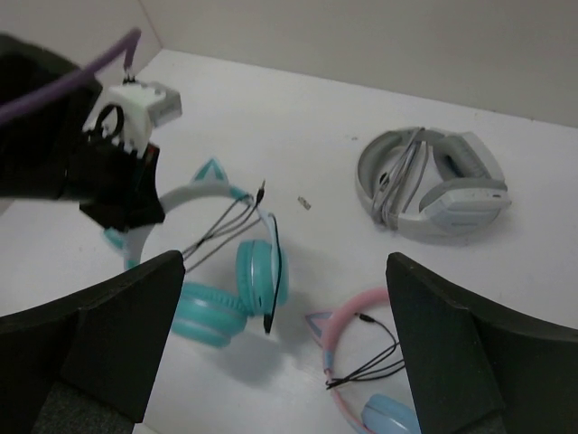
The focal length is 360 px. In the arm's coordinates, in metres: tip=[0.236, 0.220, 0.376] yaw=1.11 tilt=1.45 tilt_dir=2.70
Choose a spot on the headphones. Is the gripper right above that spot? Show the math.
Headphones: pixel (470, 198)
Spot straight below the gripper: (337, 379)
Offset right in the picture: about 0.191 m
Offset up in the picture: about 0.205 m
Picture right, in the arm's axes = (cos(yaw), sin(yaw)) = (cos(1.11), sin(1.11)) = (0.445, 0.896)
Picture up, in the arm's axes = (-sin(yaw), cos(yaw)) = (-0.896, 0.445)
Move = offset right * picture right + offset up * picture up = 0.191 * (0.445, 0.896) + 0.205 * (-0.896, 0.445) = (-0.099, 0.262) m
New position = tip + move = (0.236, 0.220) + (-0.099, 0.262) = (0.137, 0.482) m
Length of the move = sqrt((-0.099)^2 + 0.262^2) = 0.280 m
Lined up (within 0.02 m)? 0.280 >= 0.02, so no
